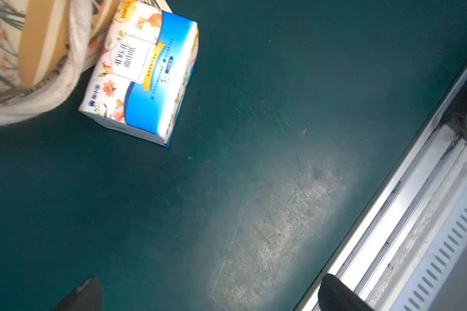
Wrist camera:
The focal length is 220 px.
- Is the separation between the metal rail at (408, 214) and the tool tip below 73 cm?
A: Yes
B: No
- A
